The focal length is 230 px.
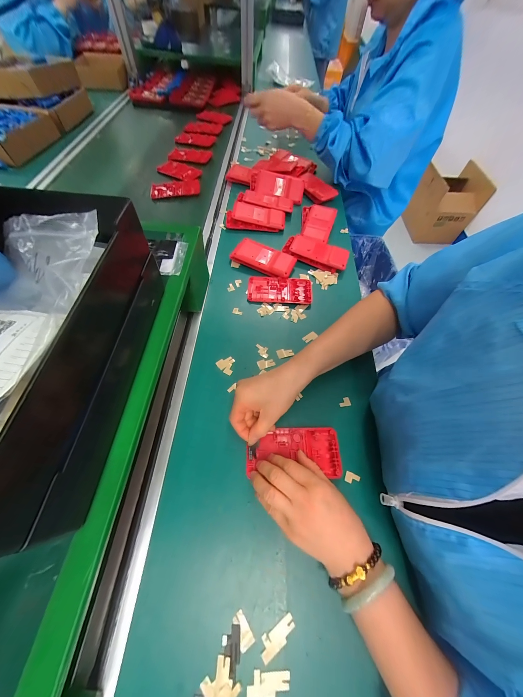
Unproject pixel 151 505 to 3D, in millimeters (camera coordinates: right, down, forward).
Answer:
(-132, 189, 281)

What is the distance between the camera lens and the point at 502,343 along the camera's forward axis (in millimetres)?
190

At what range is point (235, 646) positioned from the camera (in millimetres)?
226

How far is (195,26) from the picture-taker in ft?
3.845

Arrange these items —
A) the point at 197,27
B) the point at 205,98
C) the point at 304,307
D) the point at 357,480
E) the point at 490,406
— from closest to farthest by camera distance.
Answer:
the point at 490,406 → the point at 357,480 → the point at 304,307 → the point at 205,98 → the point at 197,27

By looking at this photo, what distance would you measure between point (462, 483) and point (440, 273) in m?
0.211

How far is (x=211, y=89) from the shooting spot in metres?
0.944

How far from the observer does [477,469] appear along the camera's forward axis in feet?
0.584

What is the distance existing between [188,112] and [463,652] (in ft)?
4.564

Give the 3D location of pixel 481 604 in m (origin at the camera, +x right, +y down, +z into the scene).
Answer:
(0.158, 0.184, 0.168)

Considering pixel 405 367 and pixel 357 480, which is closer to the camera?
pixel 405 367

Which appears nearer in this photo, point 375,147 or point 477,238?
point 477,238

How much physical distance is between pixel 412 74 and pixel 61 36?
1389 millimetres

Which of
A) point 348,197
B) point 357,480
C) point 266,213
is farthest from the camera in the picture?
point 348,197

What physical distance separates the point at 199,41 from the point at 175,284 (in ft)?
6.243

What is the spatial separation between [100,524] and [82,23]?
2.073 m

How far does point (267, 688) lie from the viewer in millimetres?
217

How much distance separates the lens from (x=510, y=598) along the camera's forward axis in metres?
0.153

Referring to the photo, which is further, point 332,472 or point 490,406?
point 332,472

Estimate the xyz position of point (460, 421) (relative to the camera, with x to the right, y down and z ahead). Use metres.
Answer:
(0.168, 0.062, 0.198)

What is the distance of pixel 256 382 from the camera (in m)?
0.289

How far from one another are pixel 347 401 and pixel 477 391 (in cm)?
17.6

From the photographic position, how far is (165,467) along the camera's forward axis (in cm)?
29.9
